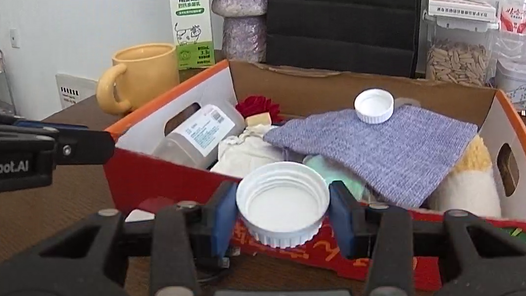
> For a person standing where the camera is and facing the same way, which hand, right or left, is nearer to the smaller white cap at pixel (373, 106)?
right
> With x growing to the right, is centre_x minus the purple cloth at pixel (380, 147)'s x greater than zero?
no
